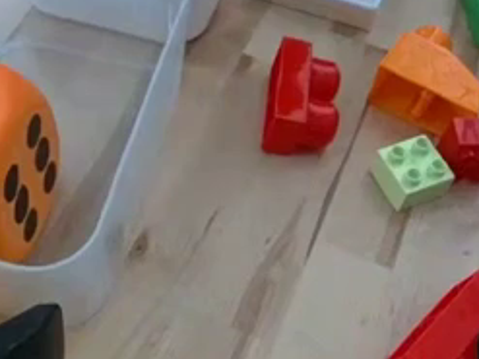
Question: Turned a quarter turn clockwise, would the orange block at (427, 92) sit above the red block at (301, 115) in the picture?
Answer: no

Question: Suppose the orange block at (427, 92) and the red block at (301, 115) trade spots. Would the orange block at (427, 92) then be the one farther left in the image?
Answer: yes

